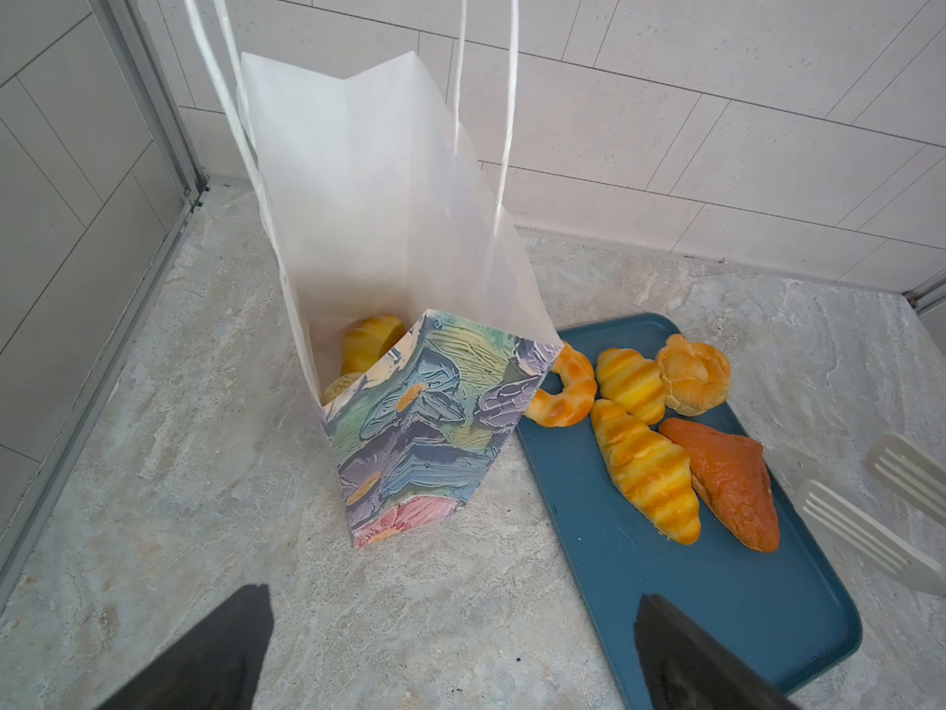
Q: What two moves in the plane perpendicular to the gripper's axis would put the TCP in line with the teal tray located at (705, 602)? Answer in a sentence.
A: Shift 24.5 centimetres to the right and 26.2 centimetres down.
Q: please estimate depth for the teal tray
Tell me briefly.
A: 38.0 centimetres or so.
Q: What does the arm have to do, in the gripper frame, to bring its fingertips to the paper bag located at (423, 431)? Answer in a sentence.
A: In the end effector's own frame, reaching the paper bag located at (423, 431) takes a move of 1.5 centimetres to the left, 3.6 centimetres down and 12.4 centimetres forward.
